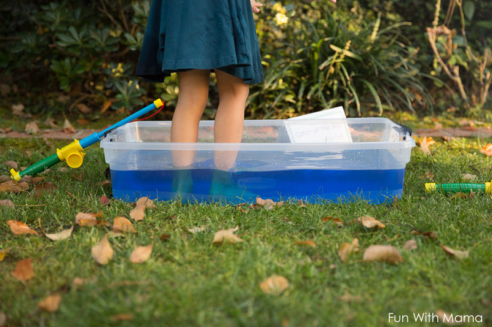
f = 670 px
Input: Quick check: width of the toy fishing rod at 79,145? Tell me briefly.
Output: Maybe 0.06 metres.
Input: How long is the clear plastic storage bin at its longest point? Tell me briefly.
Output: around 0.81 metres
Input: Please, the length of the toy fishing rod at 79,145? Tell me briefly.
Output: Estimated 0.46 metres.
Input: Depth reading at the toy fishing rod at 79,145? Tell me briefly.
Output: 1.86 metres.
